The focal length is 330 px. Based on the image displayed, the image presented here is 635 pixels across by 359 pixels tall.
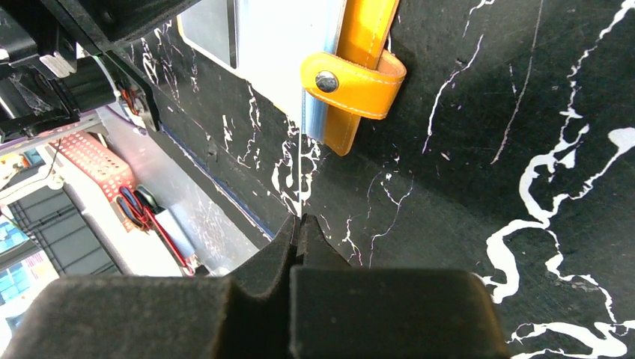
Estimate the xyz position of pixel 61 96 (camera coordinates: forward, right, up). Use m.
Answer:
(0.385, -0.308, 0.103)

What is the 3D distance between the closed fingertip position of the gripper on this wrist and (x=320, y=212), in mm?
91

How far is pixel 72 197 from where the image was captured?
8.021 ft

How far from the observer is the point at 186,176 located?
447 millimetres

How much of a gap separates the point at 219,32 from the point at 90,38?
0.254 feet

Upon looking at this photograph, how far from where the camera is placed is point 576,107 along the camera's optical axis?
9.8 cm

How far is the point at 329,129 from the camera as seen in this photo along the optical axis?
0.162 metres

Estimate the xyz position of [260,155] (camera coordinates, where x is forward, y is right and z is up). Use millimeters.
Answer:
(258, -45, 22)

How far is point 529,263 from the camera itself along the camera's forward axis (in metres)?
0.137

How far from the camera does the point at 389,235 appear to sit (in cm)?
19.5

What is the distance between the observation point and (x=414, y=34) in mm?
122

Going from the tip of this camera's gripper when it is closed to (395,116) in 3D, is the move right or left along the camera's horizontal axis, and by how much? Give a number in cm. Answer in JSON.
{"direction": "right", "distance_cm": 4.3}

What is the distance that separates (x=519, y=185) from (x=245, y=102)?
18.1 cm

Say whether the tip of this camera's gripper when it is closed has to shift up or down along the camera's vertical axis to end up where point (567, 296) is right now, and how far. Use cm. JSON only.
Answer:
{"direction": "down", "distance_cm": 2.9}

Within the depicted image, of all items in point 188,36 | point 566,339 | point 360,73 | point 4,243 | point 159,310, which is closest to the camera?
point 159,310

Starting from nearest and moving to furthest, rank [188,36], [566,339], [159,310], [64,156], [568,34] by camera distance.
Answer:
[159,310]
[568,34]
[566,339]
[188,36]
[64,156]

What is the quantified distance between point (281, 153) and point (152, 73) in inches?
7.96

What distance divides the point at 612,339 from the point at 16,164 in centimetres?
156.4

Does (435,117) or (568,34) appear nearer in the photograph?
(568,34)

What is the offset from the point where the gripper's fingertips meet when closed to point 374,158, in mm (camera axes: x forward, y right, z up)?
(22, 37, 30)

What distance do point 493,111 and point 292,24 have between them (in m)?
0.092

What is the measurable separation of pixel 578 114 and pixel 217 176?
0.325 m

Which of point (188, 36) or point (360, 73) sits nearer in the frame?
point (360, 73)

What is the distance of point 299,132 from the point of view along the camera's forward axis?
0.678 feet

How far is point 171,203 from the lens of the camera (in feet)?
2.060

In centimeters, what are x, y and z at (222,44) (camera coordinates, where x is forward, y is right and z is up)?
(19.5, -5.8, 8.4)

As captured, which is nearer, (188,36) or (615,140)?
(615,140)
